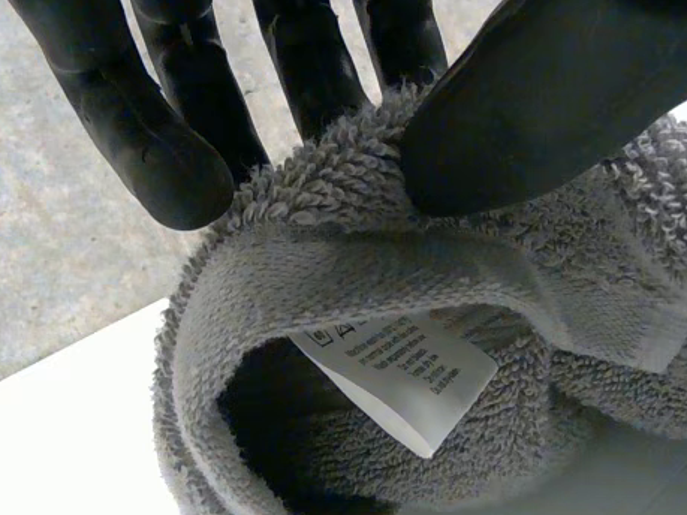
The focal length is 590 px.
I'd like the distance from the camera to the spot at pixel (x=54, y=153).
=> 22.6 inches
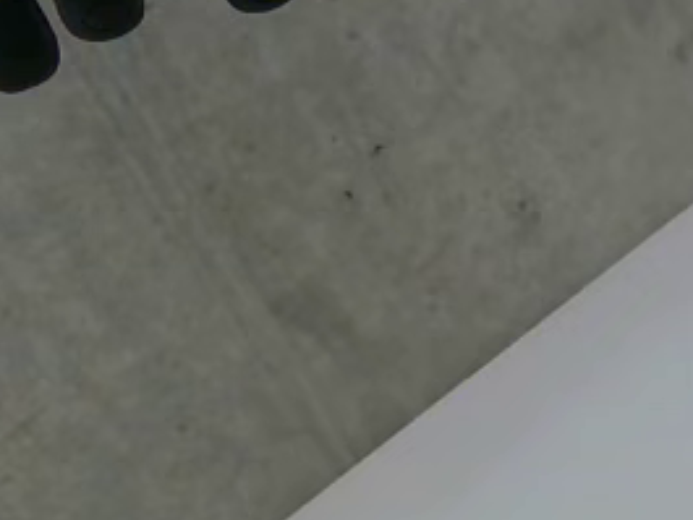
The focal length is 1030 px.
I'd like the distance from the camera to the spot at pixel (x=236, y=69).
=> 26.6 inches
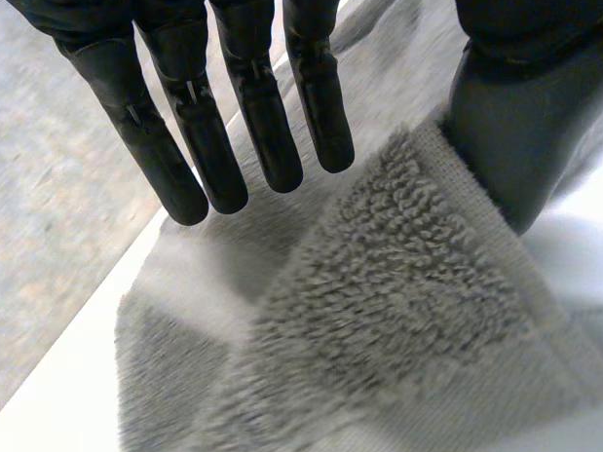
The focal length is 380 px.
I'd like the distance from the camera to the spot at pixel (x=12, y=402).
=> 17.8 inches
